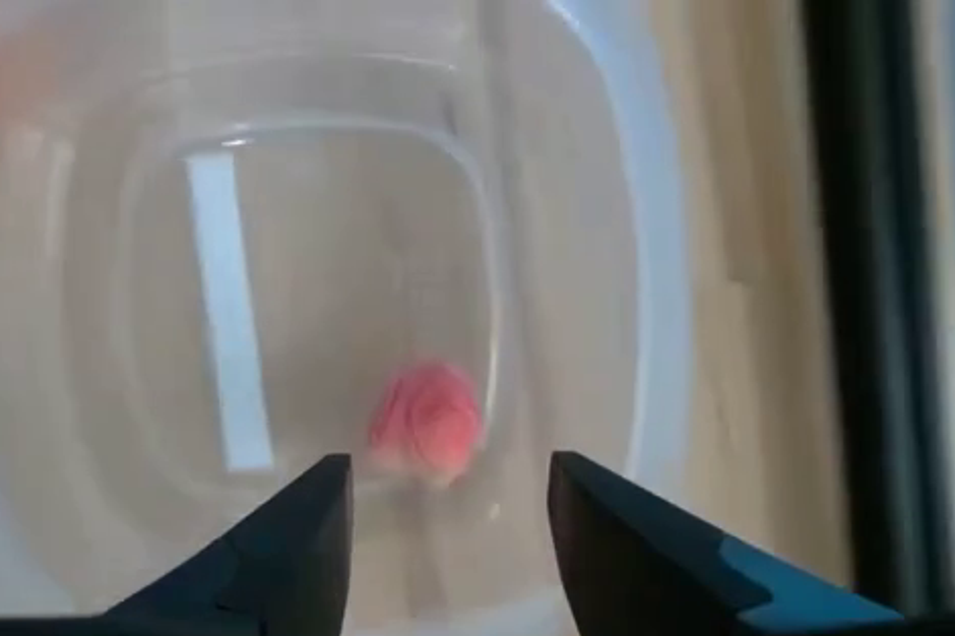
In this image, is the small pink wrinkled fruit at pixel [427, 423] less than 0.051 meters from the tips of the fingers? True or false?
False.
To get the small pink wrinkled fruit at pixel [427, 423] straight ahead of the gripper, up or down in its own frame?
Down.
